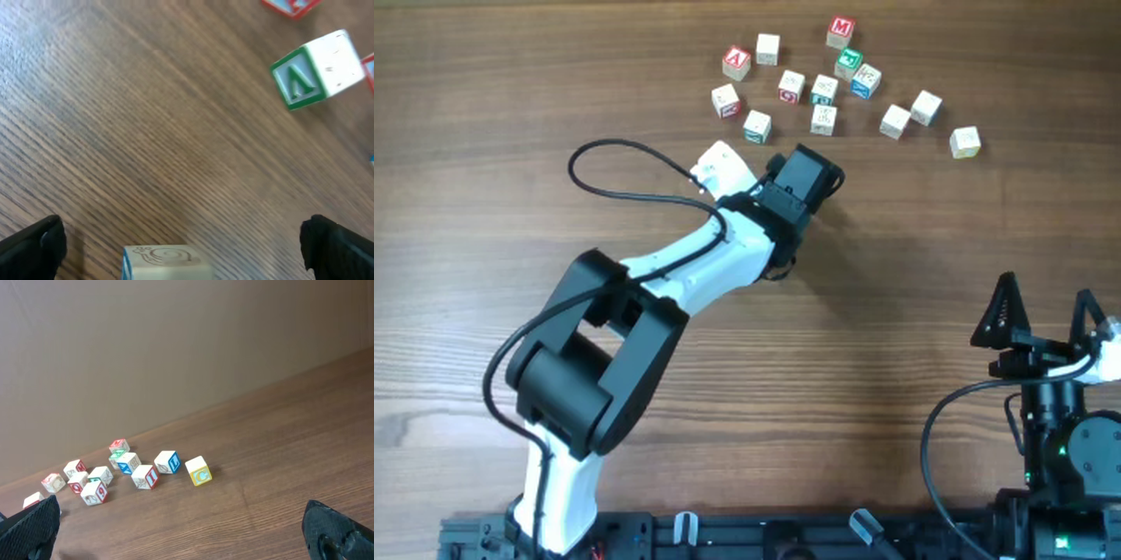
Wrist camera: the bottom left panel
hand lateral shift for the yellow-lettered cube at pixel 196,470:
right: 21 mm
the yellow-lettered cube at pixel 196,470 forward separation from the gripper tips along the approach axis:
243 mm
